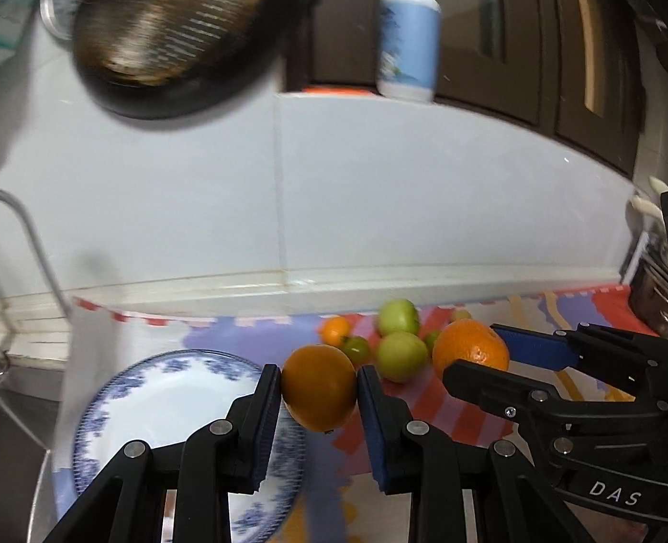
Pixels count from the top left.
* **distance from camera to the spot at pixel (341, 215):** 12 inches.
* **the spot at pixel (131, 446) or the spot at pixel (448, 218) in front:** The spot at pixel (131, 446).
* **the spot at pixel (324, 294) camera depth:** 13 inches.
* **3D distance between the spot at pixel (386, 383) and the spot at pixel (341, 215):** 7 inches.
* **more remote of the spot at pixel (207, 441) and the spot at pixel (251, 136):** The spot at pixel (251, 136).
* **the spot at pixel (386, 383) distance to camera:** 11 inches.
